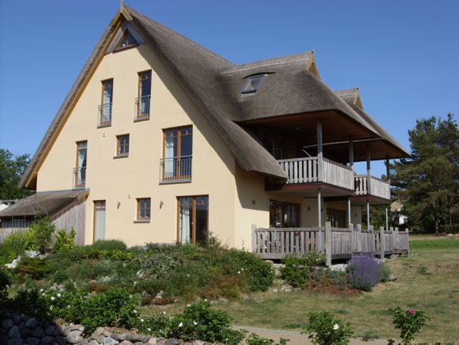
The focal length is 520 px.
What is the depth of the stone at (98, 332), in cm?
1072.3
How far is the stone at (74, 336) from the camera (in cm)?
1107.8
